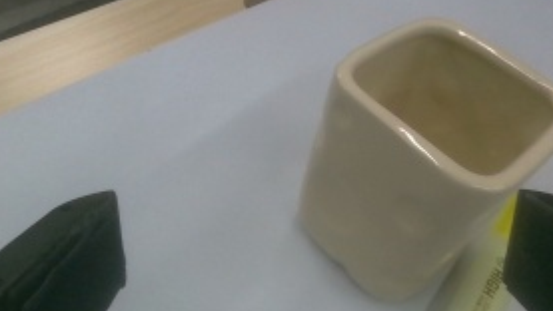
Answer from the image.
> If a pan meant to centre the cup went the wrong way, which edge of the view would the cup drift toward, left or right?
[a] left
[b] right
b
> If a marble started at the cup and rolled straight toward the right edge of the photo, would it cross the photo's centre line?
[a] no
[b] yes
a
